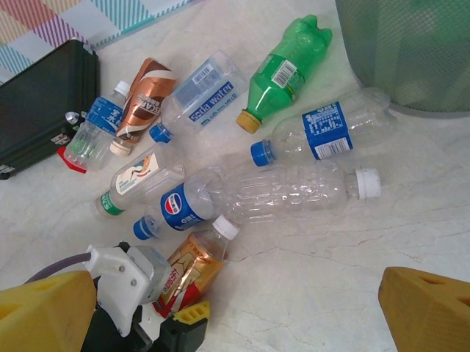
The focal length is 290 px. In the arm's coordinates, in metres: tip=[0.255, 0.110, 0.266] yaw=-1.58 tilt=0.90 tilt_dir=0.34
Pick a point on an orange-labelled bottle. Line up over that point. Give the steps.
Orange-labelled bottle: at (192, 267)
Spot straight below the gripper: (329, 285)
Offset right in the image ≈ -0.139 m
Offset up in the image ≈ 0.021 m
Image right, in the arm's axes = (cos(yaw), sin(yaw)) = (cos(-1.58), sin(-1.58)) = (-0.009, -1.000)
Image up, in the arm's axes = (-sin(yaw), cos(yaw)) = (1.000, -0.009)
Move = offset right * image right + offset up * image up = -0.139 * (-0.009, -1.000) + 0.021 * (1.000, -0.009) = (0.022, 0.139) m
Target = tip + move = (0.255, 0.110) + (0.022, 0.139) = (0.277, 0.249) m
Length of the move = sqrt(0.022^2 + 0.139^2) = 0.141 m
Lined up before moving (within 0.02 m)? 0.141 >= 0.02, so no
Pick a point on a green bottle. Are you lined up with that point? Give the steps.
Green bottle: at (283, 70)
Spot straight below the gripper: (329, 285)
Offset right in the image ≈ -0.016 m
Offset up in the image ≈ 0.241 m
Image right, in the arm's axes = (cos(yaw), sin(yaw)) = (cos(-1.58), sin(-1.58)) = (-0.009, -1.000)
Image up, in the arm's axes = (-sin(yaw), cos(yaw)) = (1.000, -0.009)
Move = offset right * image right + offset up * image up = -0.016 * (-0.009, -1.000) + 0.241 * (1.000, -0.009) = (0.241, 0.014) m
Target = tip + move = (0.255, 0.110) + (0.241, 0.014) = (0.496, 0.124) m
Length of the move = sqrt(0.241^2 + 0.014^2) = 0.241 m
Lined up (within 0.02 m)? 0.241 >= 0.02, so no
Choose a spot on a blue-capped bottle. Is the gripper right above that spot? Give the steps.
Blue-capped bottle: at (323, 132)
Spot straight below the gripper: (329, 285)
Offset right in the image ≈ 0.020 m (measured parallel to the ground, though from here the point appears left of the landing spot)
Offset up in the image ≈ 0.151 m
Image right, in the arm's axes = (cos(yaw), sin(yaw)) = (cos(-1.58), sin(-1.58)) = (-0.009, -1.000)
Image up, in the arm's axes = (-sin(yaw), cos(yaw)) = (1.000, -0.009)
Move = offset right * image right + offset up * image up = 0.020 * (-0.009, -1.000) + 0.151 * (1.000, -0.009) = (0.151, -0.021) m
Target = tip + move = (0.255, 0.110) + (0.151, -0.021) = (0.406, 0.089) m
Length of the move = sqrt(0.151^2 + (-0.021)^2) = 0.152 m
Lined up (within 0.02 m)? 0.152 >= 0.02, so no
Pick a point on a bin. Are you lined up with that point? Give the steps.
Bin: at (411, 50)
Spot straight below the gripper: (329, 285)
Offset right in the image ≈ 0.099 m
Offset up in the image ≈ 0.174 m
Image right, in the arm's axes = (cos(yaw), sin(yaw)) = (cos(-1.58), sin(-1.58)) = (-0.009, -1.000)
Image up, in the arm's axes = (-sin(yaw), cos(yaw)) = (1.000, -0.009)
Move = offset right * image right + offset up * image up = 0.099 * (-0.009, -1.000) + 0.174 * (1.000, -0.009) = (0.173, -0.101) m
Target = tip + move = (0.255, 0.110) + (0.173, -0.101) = (0.428, 0.009) m
Length of the move = sqrt(0.173^2 + (-0.101)^2) = 0.200 m
Lined up (within 0.02 m)? 0.200 >= 0.02, so no
